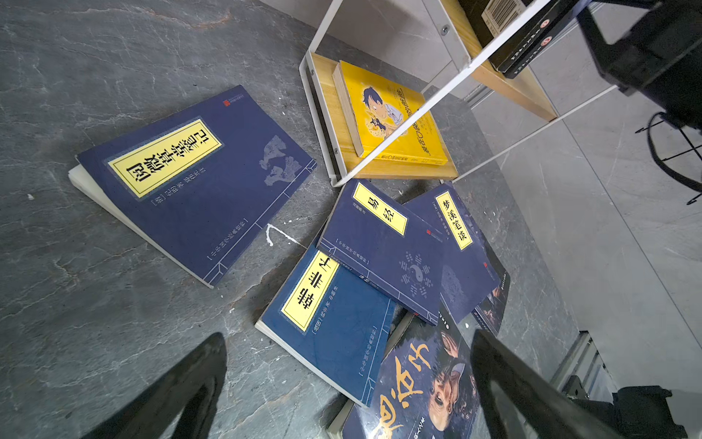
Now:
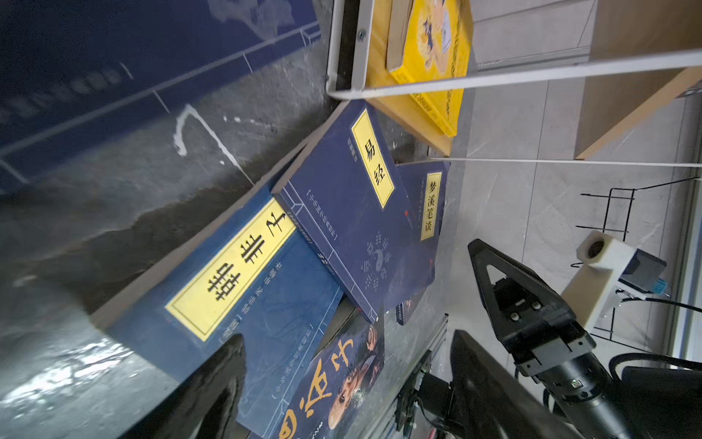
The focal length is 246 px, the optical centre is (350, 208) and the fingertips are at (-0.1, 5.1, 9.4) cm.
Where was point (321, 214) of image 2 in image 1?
[351, 250]
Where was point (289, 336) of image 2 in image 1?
[358, 333]
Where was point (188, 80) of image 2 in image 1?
[265, 213]
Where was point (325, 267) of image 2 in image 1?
[369, 284]
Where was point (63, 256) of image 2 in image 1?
[241, 299]
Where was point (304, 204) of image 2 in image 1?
[336, 247]
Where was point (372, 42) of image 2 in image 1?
[342, 150]
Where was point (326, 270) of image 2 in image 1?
[371, 286]
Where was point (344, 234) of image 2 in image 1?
[373, 259]
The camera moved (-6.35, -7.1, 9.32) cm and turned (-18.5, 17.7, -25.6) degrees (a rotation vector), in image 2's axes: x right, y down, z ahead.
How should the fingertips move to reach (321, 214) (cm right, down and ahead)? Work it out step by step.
In image 1: (351, 250)
Lens distortion: small
With the camera's turn undone = (351, 250) rotated by (18.5, -17.7, 25.6) degrees = (273, 150)
Disparity in y = 150 − 214 = -64 px
Pixels from centre = 150 − 208 = -58 px
Depth = (focal length × move down − pixels from centre × move ahead) ÷ disparity = (246 × (-7.1) − (-58) × 9.32) ÷ (-64) = (-1746.6 − (-540.56)) ÷ (-64) = -1206.04 ÷ (-64) = 18.8 cm
Right of the camera = (x − centre x) × depth ÷ focal length = (321 − 350) × 18.8 ÷ 246 = -2.2 cm
Down from the camera = (y − centre y) × depth ÷ focal length = (214 − 208) × 18.8 ÷ 246 = 0.5 cm
Offset = (right, down, depth) − fingertips = (-2.2, 0.5, 18.8) − (-0.1, 5.1, 9.4) = (-2.1, -4.6, 9.4) cm
Between the fingers? no
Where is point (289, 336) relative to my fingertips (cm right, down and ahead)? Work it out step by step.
In image 1: (358, 333)
Lens distortion: small
With the camera's turn undone = (358, 333) rotated by (18.5, -17.7, 25.6) degrees = (248, 226)
Disparity in y = 226 − 336 = -110 px
Pixels from centre = 226 − 208 = 18 px
Depth = (focal length × move down − pixels from centre × move ahead) ÷ disparity = (246 × (-7.1) − 18 × 9.32) ÷ (-110) = (-1746.6 − 167.76) ÷ (-110) = -1914.36 ÷ (-110) = 17.4 cm
Right of the camera ≈ -4.4 cm
Down from the camera ≈ 8.5 cm
Offset = (right, down, depth) − fingertips = (-4.4, 8.5, 17.4) − (-0.1, 5.1, 9.4) = (-4.3, 3.4, 8.0) cm
Between the fingers? no
